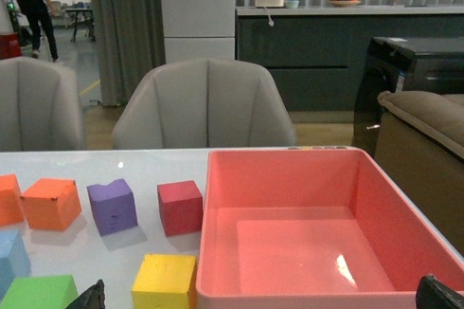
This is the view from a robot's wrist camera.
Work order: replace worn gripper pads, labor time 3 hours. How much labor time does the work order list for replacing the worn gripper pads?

3 hours

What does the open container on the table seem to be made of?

Plastic

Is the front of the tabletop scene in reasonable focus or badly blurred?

In reasonable focus

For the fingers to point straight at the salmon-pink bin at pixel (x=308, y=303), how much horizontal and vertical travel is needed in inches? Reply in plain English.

2.8 in right and 6.4 in down, then it's aligned.

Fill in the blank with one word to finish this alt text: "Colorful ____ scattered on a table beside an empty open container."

Blocks

